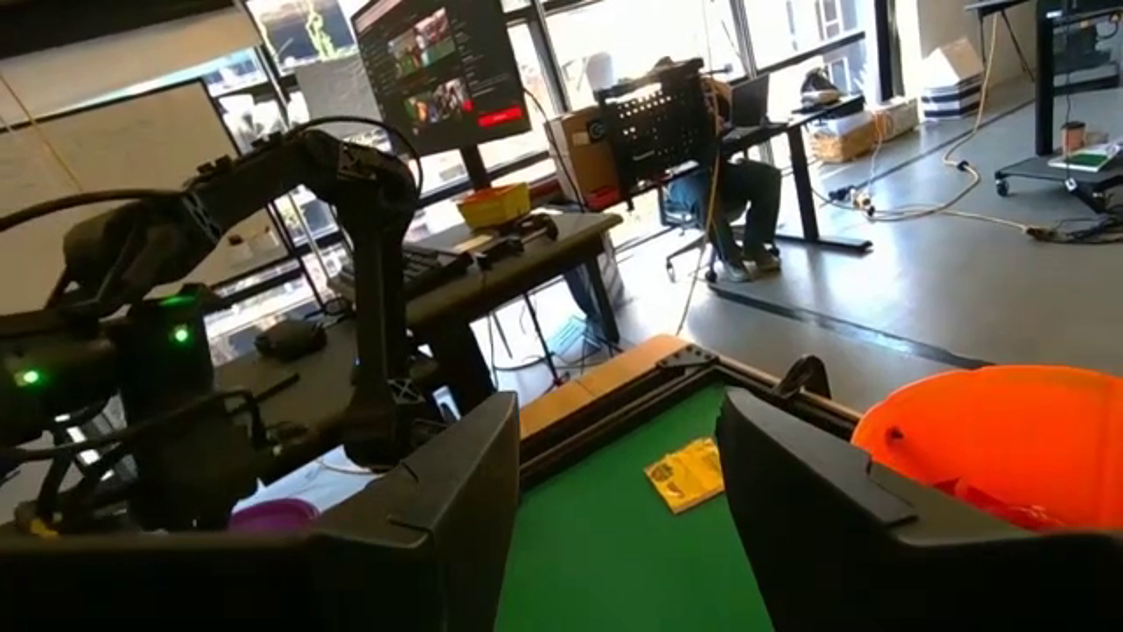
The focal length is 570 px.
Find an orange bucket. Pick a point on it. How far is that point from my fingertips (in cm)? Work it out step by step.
Where the fingertips would meet: pixel (626, 413), depth: about 10.9 cm
Orange bucket: pixel (1004, 429), depth: about 36.9 cm
Ahead = object depth - fingertip depth = 36.9 - 10.9 = 26.0 cm
Right of the fingertips: about 27.4 cm
Down from the fingertips: about 5.6 cm
Straight-line distance = sqrt(ahead^2 + right^2 + down^2) = sqrt(26.0^2 + 27.4^2 + 5.6^2) = 38.2 cm
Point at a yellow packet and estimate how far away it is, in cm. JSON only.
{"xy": [685, 474], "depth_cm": 57.0}
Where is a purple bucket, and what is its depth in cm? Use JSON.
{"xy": [286, 515], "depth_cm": 49.8}
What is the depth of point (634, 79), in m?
2.342
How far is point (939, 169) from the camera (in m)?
3.821
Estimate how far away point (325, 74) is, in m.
3.170
